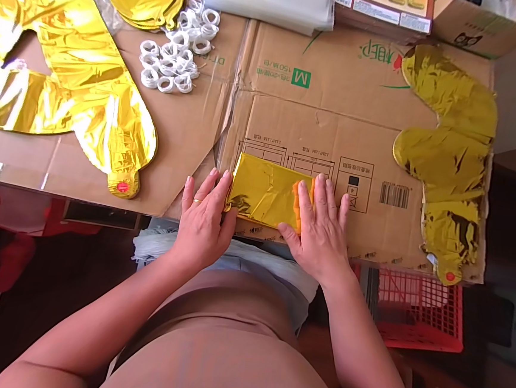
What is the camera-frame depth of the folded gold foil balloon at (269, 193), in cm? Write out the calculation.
Edges: (233, 174), (312, 202)
Real span across the view ≈ 14.1 cm
Span in pixels = √((312 − 233)² + (202 − 174)²) = 84 px
Focal length ≈ 220 px
Distance from the camera = focal length × real span ÷ span in pixels = 220 × 14.1 ÷ 84 = 36.9 cm
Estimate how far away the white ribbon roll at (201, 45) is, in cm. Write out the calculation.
Edges: (191, 46), (211, 46)
Real span across the view ≈ 3.4 cm
Span in pixels = 211 − 191 = 20 px
Distance from the camera = focal length × real span ÷ span in pixels = 220 × 3.4 ÷ 20 = 37.4 cm
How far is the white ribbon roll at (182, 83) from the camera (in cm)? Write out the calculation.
Edges: (180, 74), (187, 93)
Real span across the view ≈ 3.2 cm
Span in pixels = √((187 − 180)² + (93 − 74)²) = 20 px
Distance from the camera = focal length × real span ÷ span in pixels = 220 × 3.2 ÷ 20 = 35.2 cm
